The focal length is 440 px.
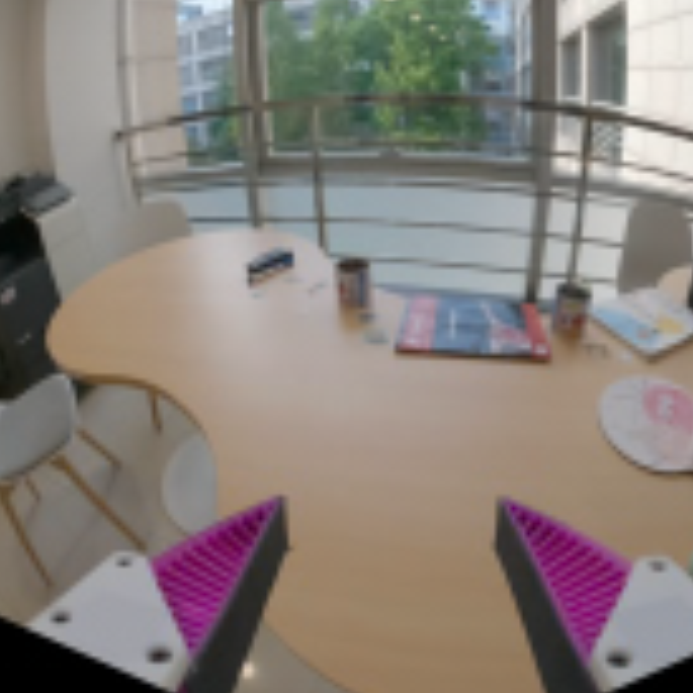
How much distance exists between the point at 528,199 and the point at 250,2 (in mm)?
1828

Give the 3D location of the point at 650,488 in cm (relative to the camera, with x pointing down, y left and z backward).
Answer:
(19.2, -39.7, -46.3)

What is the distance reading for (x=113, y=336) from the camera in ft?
3.011

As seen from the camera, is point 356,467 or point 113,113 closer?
point 356,467

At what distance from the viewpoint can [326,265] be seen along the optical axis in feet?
3.701

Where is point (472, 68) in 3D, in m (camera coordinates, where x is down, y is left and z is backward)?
(-1.298, -0.556, -1.701)

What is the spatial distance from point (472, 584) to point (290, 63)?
2362mm

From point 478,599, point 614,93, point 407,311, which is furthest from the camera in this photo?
point 614,93

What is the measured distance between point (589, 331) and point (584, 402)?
23.1 centimetres

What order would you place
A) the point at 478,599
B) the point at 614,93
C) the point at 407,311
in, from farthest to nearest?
1. the point at 614,93
2. the point at 407,311
3. the point at 478,599

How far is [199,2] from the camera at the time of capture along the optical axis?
80.40 inches

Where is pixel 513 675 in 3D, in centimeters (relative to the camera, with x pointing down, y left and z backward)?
(31.6, -14.9, -31.0)

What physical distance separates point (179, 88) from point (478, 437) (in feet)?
9.407

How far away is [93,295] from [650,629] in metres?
1.349

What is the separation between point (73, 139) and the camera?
6.479 feet

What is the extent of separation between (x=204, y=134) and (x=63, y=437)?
1.973m

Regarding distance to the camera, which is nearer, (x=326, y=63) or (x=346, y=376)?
(x=346, y=376)

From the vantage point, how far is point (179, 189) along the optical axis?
2535mm

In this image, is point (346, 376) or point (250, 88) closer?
point (346, 376)

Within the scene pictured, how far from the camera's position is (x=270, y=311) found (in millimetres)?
949

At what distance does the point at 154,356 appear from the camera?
83.3 centimetres

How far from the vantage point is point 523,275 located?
213.6 cm

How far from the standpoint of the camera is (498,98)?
67.53 inches
